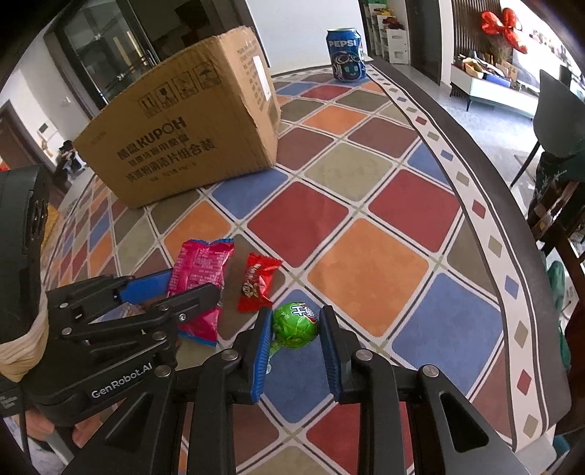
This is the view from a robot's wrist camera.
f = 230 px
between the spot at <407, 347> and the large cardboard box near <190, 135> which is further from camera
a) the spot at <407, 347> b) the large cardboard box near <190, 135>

b

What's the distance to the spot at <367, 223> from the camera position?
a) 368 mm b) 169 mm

b

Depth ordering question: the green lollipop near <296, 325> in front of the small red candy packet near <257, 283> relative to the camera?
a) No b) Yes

b

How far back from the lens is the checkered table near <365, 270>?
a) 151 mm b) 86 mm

a

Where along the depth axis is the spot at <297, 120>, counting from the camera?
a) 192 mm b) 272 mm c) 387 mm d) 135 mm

b

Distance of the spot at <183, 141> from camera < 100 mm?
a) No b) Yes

a

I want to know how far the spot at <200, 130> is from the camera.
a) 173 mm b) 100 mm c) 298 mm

a

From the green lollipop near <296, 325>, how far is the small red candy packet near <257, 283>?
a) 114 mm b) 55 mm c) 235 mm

b

